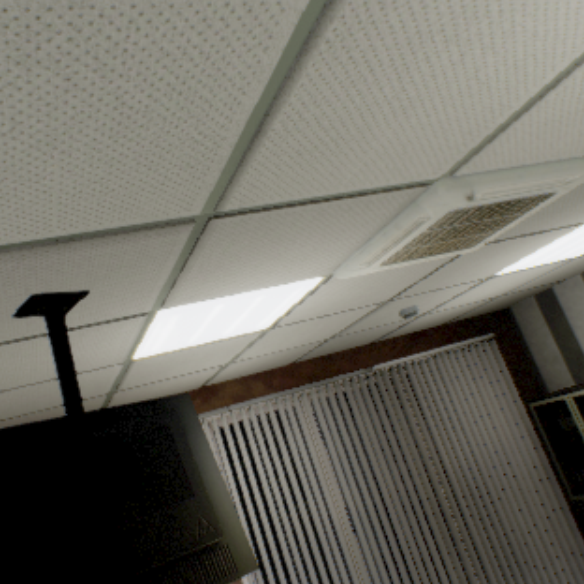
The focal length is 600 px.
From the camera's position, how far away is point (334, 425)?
615 cm

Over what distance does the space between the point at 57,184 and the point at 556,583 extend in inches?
267

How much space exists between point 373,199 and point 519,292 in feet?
15.5

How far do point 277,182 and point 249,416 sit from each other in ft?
14.8

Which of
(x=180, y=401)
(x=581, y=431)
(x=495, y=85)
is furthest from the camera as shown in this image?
(x=581, y=431)

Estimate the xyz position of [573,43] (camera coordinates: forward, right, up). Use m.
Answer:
(1.76, 0.76, 0.69)

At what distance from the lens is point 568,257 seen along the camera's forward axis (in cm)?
539

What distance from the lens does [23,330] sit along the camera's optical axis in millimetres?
2462

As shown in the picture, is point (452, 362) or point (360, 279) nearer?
point (360, 279)

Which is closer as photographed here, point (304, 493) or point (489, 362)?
point (304, 493)

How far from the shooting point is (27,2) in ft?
3.06

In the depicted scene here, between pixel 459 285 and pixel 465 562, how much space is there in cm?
301

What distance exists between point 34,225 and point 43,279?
439 millimetres

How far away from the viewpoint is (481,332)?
746 centimetres

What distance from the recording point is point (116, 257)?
2.06 meters

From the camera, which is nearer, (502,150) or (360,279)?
(502,150)

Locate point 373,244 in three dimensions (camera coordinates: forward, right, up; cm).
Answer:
(294, 37, 23)

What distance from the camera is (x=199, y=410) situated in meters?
5.81

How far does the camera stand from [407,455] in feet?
20.9

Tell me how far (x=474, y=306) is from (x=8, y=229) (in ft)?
18.4

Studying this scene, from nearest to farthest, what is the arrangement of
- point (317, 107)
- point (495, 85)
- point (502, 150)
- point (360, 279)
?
point (317, 107), point (495, 85), point (502, 150), point (360, 279)

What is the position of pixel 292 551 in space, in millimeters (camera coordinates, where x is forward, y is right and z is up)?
(5616, -23, -2396)

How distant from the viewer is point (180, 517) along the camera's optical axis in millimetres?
2459
